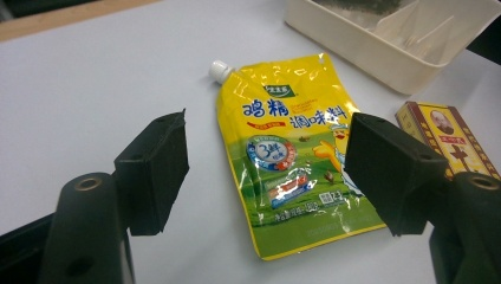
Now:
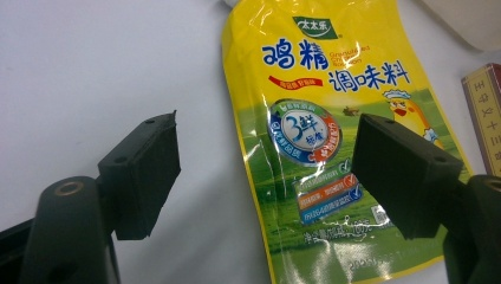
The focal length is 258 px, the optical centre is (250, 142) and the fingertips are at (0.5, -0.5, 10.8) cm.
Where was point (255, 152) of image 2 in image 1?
[240, 167]
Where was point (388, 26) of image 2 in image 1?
[330, 85]
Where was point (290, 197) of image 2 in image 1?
[263, 191]
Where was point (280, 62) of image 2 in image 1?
[255, 113]
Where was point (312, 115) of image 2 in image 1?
[277, 143]
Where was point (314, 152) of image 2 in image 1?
[278, 164]
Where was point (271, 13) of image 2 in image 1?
[247, 85]
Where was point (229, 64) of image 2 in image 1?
[221, 117]
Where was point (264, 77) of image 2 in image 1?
[243, 123]
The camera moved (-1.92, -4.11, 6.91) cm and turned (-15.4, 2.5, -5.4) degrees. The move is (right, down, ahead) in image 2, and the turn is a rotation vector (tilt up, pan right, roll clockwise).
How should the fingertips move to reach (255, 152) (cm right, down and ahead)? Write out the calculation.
In image 1: (240, 167)
Lens distortion: small
Without the rotation = (240, 167) rotated by (15.4, -2.5, 5.4) degrees = (229, 96)
Parallax in y = 96 - 152 = -56 px
Pixels from centre = 96 - 142 = -46 px
Depth = (focal length × move down - pixels from centre × move ahead) / parallax = (258 × (-4.11) - (-46) × 6.91) / (-56) = (-1060.38 - (-317.86)) / (-56) = -742.52 / (-56) = 13.3 cm
Right of the camera = (x - centre x) × depth / focal length = (255 - 250) × 13.3 / 258 = 0.3 cm
Down from the camera = (y - centre y) × depth / focal length = (152 - 142) × 13.3 / 258 = 0.5 cm
From the fingertips = (right, down, depth) - fingertips = (0.3, 0.5, 13.3) - (0.5, -0.5, 10.8) = (-0.2, 1.0, 2.5) cm
If I closed now, would that point be between the fingertips? no
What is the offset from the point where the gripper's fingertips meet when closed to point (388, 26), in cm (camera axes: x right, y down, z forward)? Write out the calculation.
In image 1: (330, 85)
Lens distortion: small
Without the rotation = (330, 85) rotated by (15.4, -2.5, 5.4) degrees = (334, 16)
Parallax in x = 334 - 388 = -54 px
Pixels from centre = 334 - 250 = 84 px
Depth = (focal length × move right - pixels from centre × move ahead) / parallax = (258 × (-1.92) - 84 × 6.91) / (-54) = (-495.36 - 580.44) / (-54) = -1075.8 / (-54) = 19.9 cm
Right of the camera = (x - centre x) × depth / focal length = (388 - 250) × 19.9 / 258 = 10.6 cm
Down from the camera = (y - centre y) × depth / focal length = (26 - 142) × 19.9 / 258 = -8.9 cm
From the fingertips = (right, down, depth) - fingertips = (10.6, -8.9, 19.9) - (0.5, -0.5, 10.8) = (10.1, -8.4, 9.1) cm
If I closed now, would that point be between the fingertips? no
